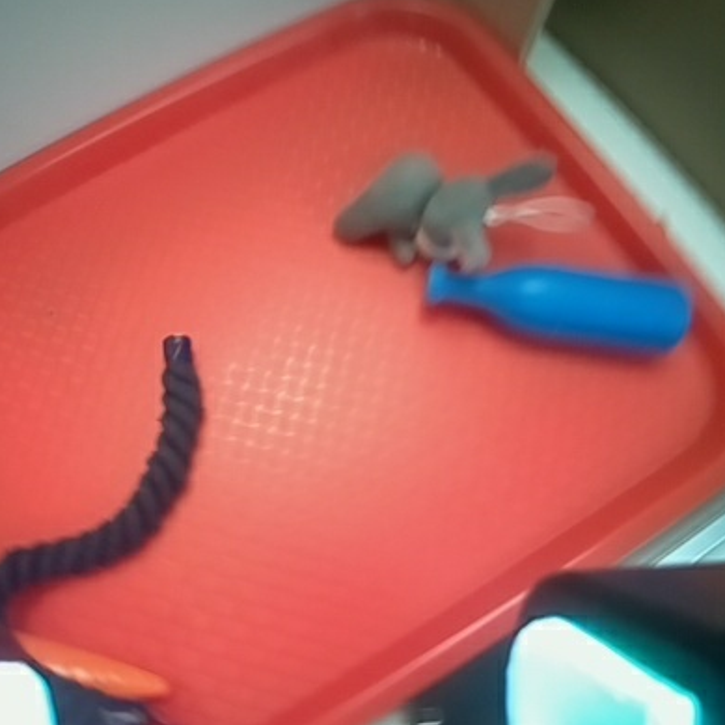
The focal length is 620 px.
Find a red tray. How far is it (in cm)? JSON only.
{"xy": [506, 500], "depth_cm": 25.9}
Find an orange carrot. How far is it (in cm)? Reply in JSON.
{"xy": [95, 671], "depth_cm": 24.0}
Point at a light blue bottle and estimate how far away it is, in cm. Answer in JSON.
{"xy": [573, 308], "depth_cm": 25.4}
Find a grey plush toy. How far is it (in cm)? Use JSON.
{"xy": [440, 207], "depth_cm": 25.4}
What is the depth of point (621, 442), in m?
0.261
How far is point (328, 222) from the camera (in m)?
0.291
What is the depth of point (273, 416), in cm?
27.3
